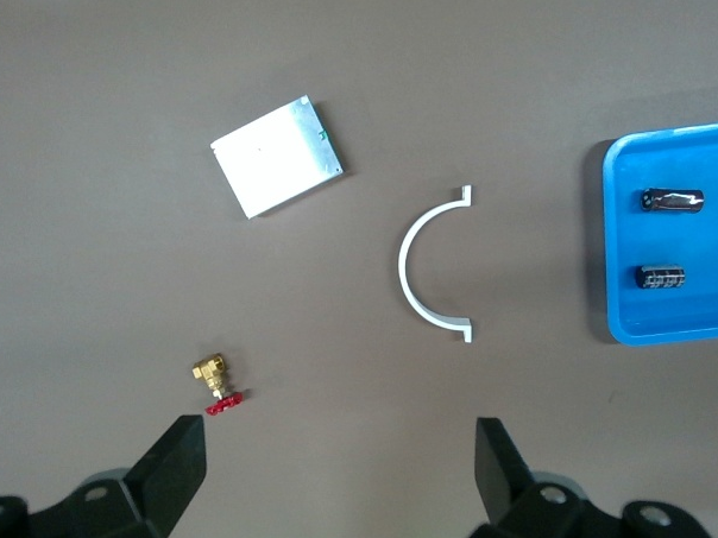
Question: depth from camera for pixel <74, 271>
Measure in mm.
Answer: ~625 millimeters.

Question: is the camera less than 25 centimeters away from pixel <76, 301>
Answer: No.

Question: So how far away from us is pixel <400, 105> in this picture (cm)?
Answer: ~56.7 centimeters.

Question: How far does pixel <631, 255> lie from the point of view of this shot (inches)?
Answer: ~22.9 inches.

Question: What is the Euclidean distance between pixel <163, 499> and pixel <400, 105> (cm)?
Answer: ~52.7 centimeters.

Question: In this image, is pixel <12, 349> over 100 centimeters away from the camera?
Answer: No.

